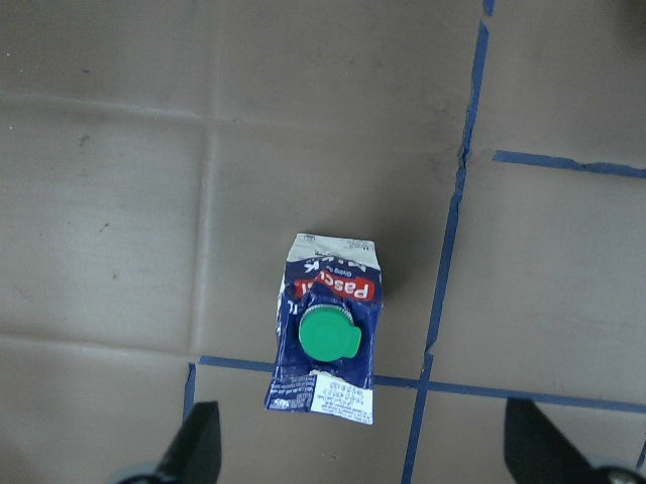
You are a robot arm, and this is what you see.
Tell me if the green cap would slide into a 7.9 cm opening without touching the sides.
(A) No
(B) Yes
B

